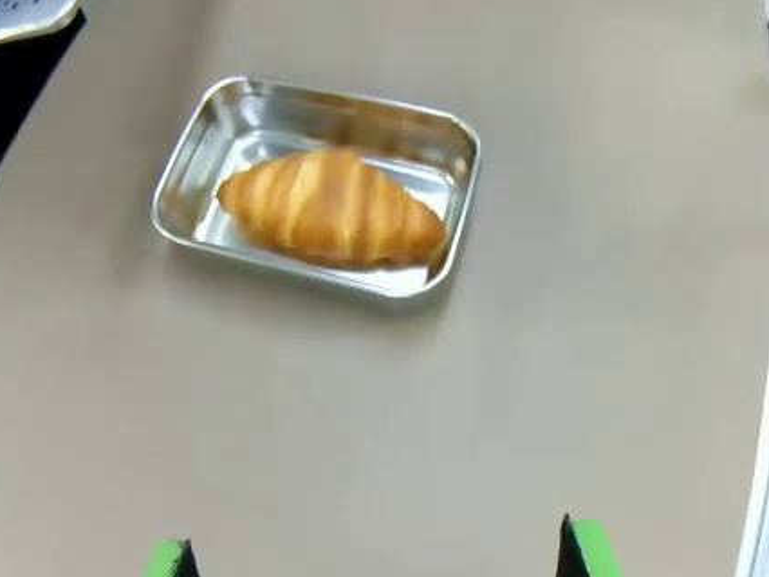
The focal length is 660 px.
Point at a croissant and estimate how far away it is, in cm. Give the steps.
Pixel: (315, 206)
Opposite edges: (224, 209), (430, 209)
Size in pixels = 430 - 224 = 206 px
True size ≈ 13.2 cm
Depth = focal length * true size / size in pixels = 660 * 13.2 / 206 = 42.3 cm
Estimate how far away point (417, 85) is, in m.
0.46
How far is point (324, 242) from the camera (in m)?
0.40
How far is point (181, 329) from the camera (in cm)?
41.5
